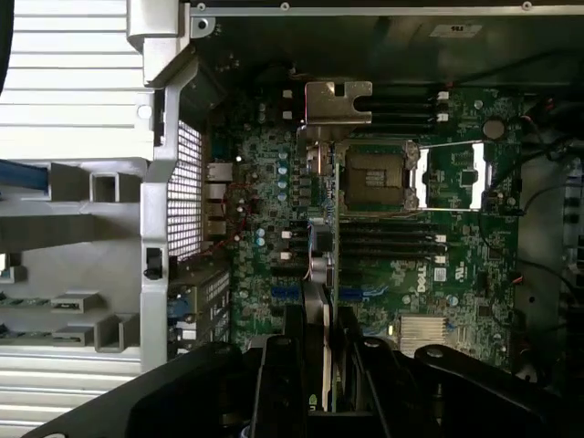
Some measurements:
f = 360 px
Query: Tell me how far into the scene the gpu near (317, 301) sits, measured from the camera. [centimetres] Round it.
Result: Close to 15 centimetres.
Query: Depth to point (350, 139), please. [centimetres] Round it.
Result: Close to 36 centimetres.
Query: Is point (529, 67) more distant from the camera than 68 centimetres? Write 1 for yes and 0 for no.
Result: 0
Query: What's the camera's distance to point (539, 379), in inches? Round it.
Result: Close to 14 inches.
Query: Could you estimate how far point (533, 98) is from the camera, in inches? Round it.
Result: Approximately 14 inches.
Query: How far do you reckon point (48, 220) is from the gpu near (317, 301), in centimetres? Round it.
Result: About 30 centimetres, straight-line.
